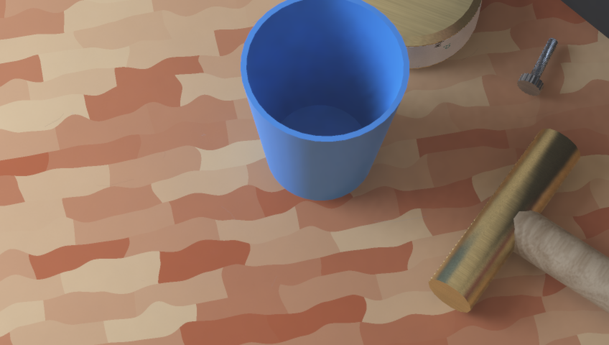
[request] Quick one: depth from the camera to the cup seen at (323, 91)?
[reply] about 0.992 meters
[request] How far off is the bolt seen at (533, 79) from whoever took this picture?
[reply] about 1.001 meters
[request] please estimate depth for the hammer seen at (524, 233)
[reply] about 0.951 meters
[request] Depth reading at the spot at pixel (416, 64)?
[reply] about 1.009 meters
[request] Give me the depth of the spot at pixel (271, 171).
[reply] about 0.984 meters
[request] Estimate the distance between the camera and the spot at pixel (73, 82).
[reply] about 1.011 meters
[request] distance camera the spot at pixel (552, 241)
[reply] about 0.947 meters
